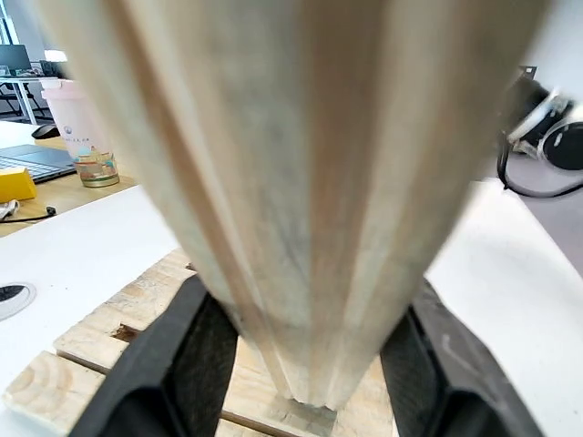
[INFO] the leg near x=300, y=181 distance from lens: 1.8 inches
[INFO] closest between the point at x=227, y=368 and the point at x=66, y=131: The point at x=227, y=368
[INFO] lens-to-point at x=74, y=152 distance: 19.1 inches
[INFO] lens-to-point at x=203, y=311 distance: 2.5 inches
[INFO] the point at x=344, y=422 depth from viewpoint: 4.5 inches
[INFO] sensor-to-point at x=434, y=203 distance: 1.8 inches
